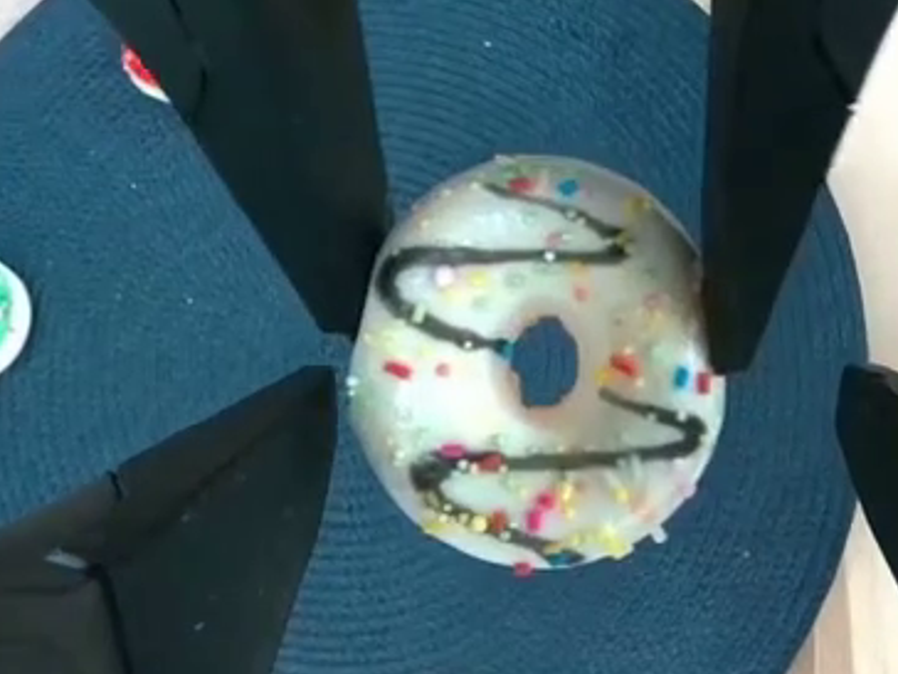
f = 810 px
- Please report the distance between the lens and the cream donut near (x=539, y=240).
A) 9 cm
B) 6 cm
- A
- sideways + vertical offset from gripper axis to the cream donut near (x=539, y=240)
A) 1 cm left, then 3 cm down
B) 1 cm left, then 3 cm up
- B
